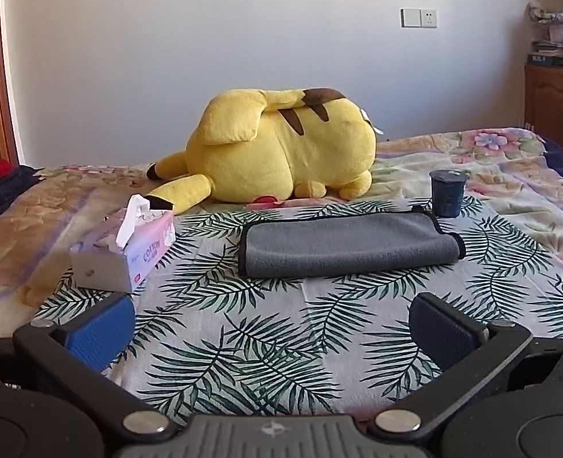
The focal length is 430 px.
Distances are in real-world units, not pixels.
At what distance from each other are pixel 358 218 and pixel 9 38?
6.002 ft

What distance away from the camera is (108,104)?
169.7 cm

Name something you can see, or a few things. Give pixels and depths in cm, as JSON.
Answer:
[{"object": "yellow plush toy", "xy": [277, 154], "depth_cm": 79.7}, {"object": "dark blue cup", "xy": [447, 191], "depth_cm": 64.0}, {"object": "grey towel", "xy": [349, 242], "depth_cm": 57.1}, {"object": "pink tissue box", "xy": [126, 254], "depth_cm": 46.9}, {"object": "palm-leaf cloth", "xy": [283, 333], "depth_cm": 40.9}]

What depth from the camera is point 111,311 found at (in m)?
0.120

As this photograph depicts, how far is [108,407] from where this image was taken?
6.5cm

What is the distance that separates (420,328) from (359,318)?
308mm

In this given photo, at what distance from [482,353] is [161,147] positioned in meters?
1.841

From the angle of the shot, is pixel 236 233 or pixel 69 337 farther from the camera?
pixel 236 233

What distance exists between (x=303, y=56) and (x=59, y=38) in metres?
1.080

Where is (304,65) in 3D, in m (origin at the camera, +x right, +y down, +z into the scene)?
(0.097, -0.677, 1.692)

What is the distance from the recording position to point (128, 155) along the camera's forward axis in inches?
70.75

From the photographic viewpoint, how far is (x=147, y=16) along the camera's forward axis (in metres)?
1.562

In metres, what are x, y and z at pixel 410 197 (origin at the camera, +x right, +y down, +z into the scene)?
(0.233, -0.054, 0.748)

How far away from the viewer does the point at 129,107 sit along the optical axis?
171.2cm

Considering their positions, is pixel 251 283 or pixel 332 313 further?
pixel 251 283

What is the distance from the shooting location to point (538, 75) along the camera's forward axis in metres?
1.618

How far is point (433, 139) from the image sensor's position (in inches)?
43.22

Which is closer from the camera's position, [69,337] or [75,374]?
[75,374]
